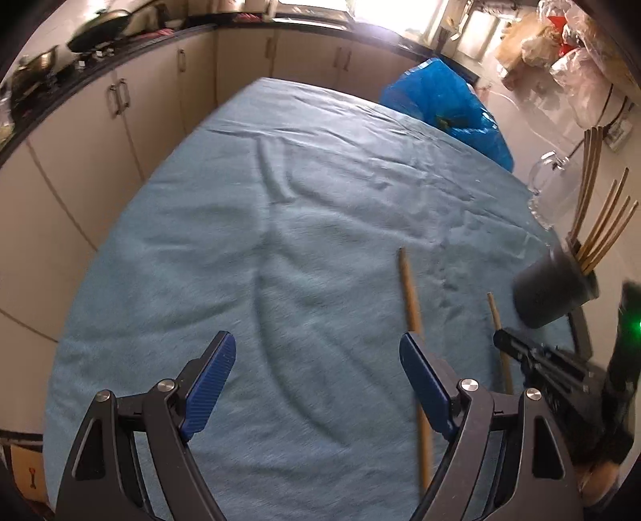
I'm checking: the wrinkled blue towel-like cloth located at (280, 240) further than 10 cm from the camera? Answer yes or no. Yes.
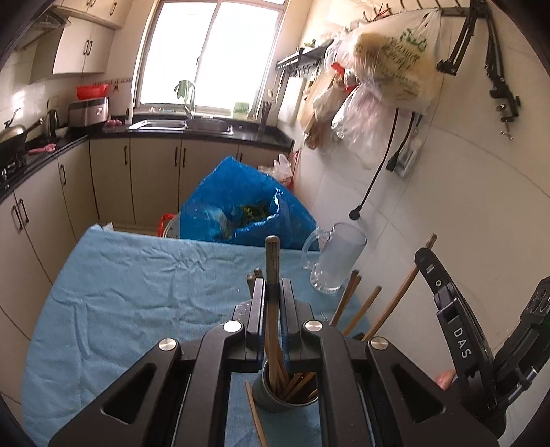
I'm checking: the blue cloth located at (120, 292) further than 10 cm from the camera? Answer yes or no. Yes.
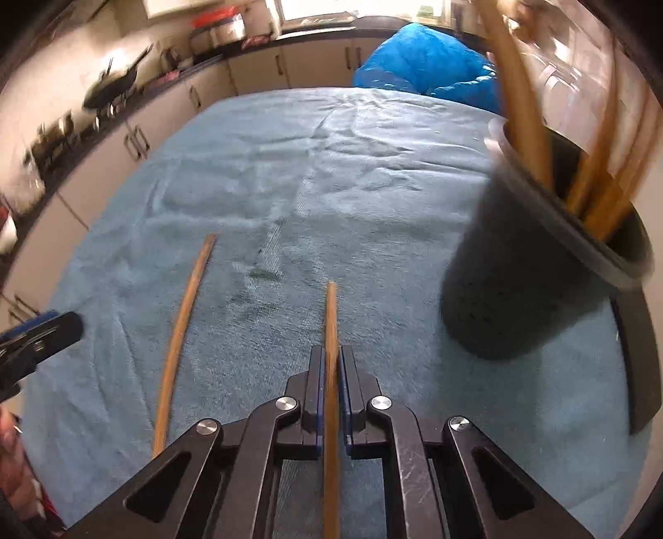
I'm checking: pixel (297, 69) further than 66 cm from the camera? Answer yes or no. Yes.
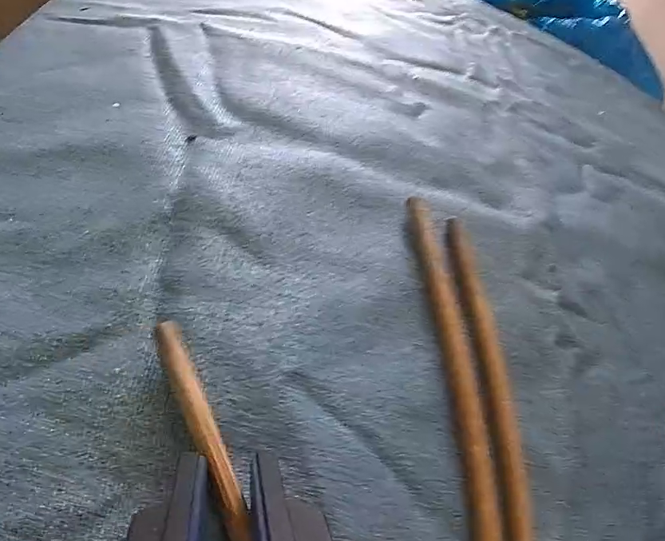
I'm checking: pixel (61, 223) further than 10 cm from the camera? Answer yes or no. Yes.
